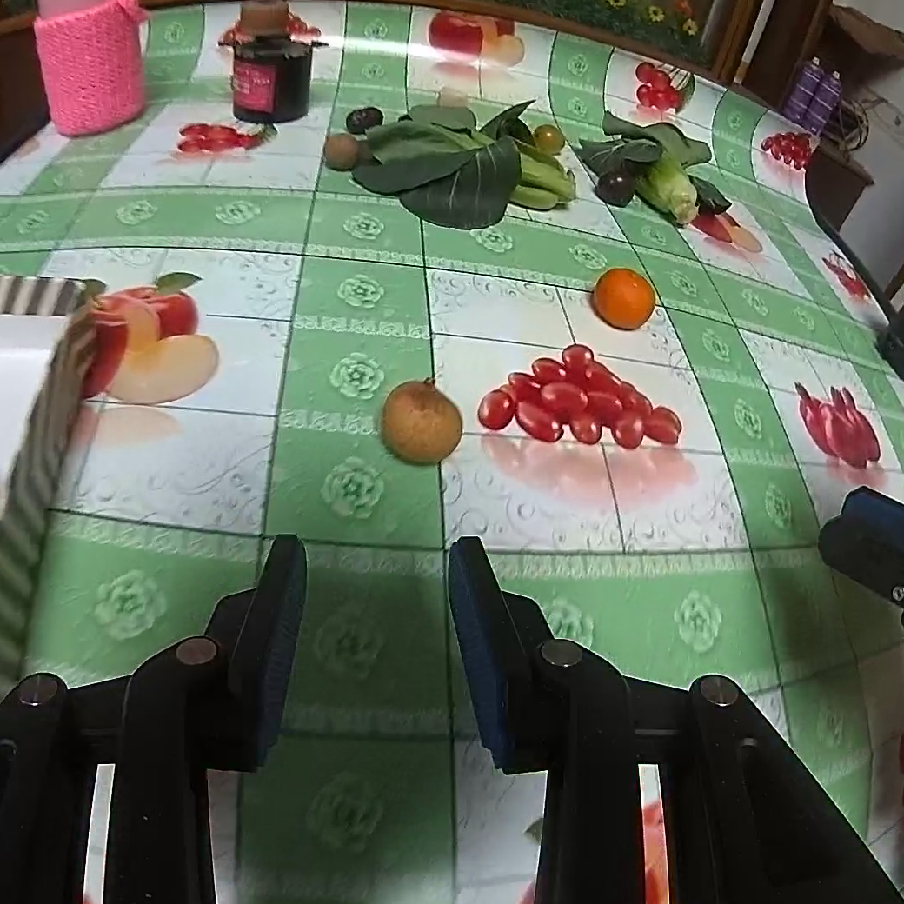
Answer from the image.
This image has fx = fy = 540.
Query: In the picture, if the yellowish fruit at (422, 425) slid a little to the left, would the sideways gap between the yellowish fruit at (422, 425) and the dark jar at (272, 68) widen?
Result: No.
Query: If a horizontal line sweeps down the photo from its top edge, which would it touch first, the dark jar at (272, 68) or the yellowish fruit at (422, 425)?
Result: The dark jar.
Query: With pixel rows counted downward from the top edge, which has the larger row number, the dark jar at (272, 68) or the yellowish fruit at (422, 425)?
Result: The yellowish fruit.
Query: Suppose the dark jar at (272, 68) is pushed on its right side, camera view. Does it slide toward the yellowish fruit at (422, 425)?
Result: No.
